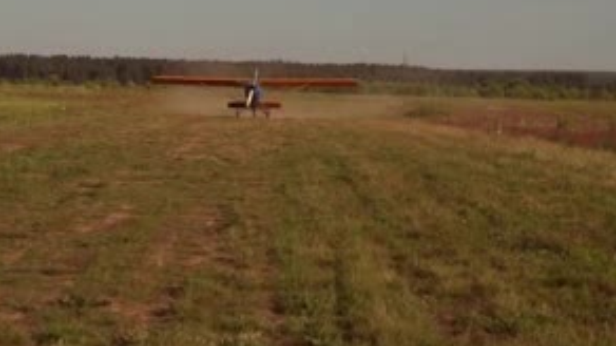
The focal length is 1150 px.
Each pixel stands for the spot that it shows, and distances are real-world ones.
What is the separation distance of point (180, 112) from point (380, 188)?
43864 millimetres

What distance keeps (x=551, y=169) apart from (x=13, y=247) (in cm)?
1562

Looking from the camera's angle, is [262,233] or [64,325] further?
[262,233]

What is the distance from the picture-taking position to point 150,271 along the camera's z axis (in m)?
11.5

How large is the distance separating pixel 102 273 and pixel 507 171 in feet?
50.1

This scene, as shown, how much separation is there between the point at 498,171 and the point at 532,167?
161 centimetres

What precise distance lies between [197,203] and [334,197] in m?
2.31

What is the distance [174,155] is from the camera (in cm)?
2873

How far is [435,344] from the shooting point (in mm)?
8396

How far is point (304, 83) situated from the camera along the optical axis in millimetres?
64188

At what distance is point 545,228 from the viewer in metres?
15.6

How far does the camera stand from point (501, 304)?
33.1 ft

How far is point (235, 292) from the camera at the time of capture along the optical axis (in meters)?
10.4

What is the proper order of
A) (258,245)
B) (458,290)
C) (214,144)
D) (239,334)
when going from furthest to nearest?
(214,144) → (258,245) → (458,290) → (239,334)

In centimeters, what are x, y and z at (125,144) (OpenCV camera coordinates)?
(-514, -79, 3227)

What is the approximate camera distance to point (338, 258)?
1238 cm

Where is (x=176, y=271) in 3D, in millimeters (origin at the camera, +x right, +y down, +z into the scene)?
(-1318, 980, 11543)

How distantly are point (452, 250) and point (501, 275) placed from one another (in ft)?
5.68

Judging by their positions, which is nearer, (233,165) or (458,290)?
(458,290)

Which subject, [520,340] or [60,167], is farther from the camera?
[60,167]

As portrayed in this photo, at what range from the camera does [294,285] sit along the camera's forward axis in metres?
10.7

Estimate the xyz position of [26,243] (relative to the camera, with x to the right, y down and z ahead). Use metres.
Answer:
(-3.25, 0.82, 13.21)

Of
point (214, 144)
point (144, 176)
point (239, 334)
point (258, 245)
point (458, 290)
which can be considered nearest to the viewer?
point (239, 334)
